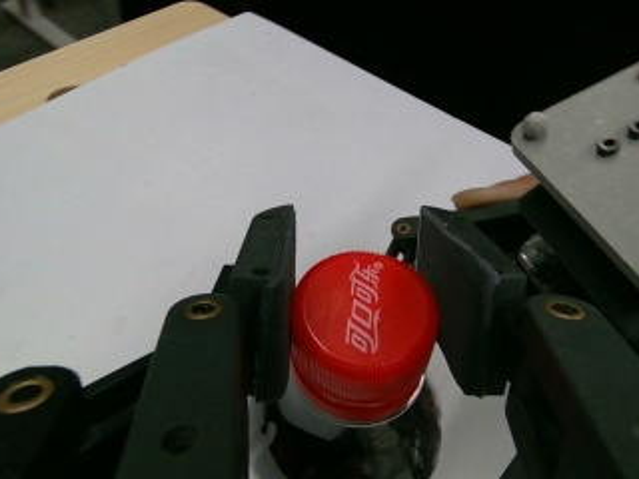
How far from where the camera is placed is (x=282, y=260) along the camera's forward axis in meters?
0.088

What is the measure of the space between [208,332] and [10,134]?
1.238 ft

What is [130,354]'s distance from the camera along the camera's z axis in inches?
10.62

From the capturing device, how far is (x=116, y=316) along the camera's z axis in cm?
28.2

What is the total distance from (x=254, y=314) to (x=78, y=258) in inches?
10.53

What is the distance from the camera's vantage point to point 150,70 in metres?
0.426

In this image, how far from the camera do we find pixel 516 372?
78 millimetres

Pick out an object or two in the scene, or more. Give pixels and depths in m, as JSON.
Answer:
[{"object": "red cap", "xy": [364, 332], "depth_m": 0.087}]

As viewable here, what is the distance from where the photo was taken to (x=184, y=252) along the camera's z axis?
31.7 centimetres

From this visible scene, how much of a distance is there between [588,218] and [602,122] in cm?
2.5

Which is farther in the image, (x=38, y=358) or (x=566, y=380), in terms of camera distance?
(x=38, y=358)

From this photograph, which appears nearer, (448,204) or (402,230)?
(402,230)

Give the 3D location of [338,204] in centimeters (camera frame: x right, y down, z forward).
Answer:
(1.6, -3.0, 37.1)

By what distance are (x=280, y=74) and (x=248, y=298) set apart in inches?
16.76

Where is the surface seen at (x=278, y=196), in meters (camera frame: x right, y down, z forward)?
(-0.034, -0.036, 0.364)

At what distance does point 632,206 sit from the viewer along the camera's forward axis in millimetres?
88

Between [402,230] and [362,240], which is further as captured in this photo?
[362,240]

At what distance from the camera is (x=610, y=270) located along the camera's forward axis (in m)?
0.103
